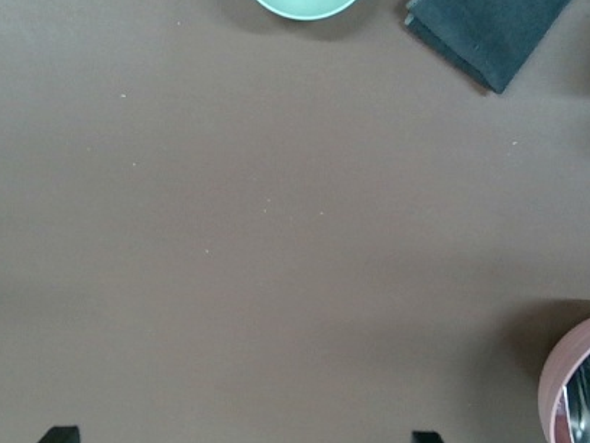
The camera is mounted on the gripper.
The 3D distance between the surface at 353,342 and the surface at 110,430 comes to 27.6 centimeters.
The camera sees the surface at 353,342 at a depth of 57.6 centimeters.
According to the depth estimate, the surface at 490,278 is 56.8 centimeters from the camera.
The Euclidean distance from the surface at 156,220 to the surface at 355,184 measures 19.5 centimeters.
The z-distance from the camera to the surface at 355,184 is 54.4 centimeters.
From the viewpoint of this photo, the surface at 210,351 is 57.2 centimeters away.
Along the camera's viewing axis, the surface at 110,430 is 58.6 centimeters out.
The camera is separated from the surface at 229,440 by 59.3 centimeters.
